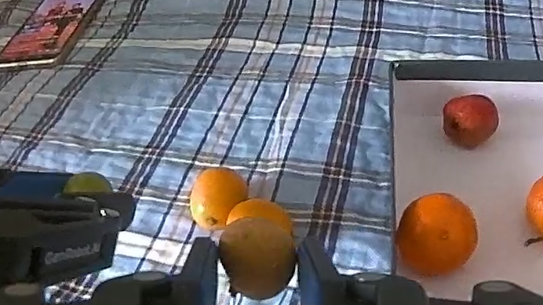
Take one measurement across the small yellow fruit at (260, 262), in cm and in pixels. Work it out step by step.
Real span ≈ 2.1 cm
Endpoints: (243, 218), (274, 295)
Span in the image = √((274 − 243)² + (295 − 218)²) = 83 px
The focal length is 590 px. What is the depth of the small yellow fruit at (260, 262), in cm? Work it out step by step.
Depth = focal length × real span ÷ span in the image = 590 × 2.1 ÷ 83 = 14.9 cm
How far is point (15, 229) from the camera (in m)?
0.15
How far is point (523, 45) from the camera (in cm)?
43.8
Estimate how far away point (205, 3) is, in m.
0.55
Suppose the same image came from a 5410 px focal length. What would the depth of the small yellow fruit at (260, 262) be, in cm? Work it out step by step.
Depth = focal length × real span ÷ span in the image = 5410 × 2.1 ÷ 83 = 136.9 cm
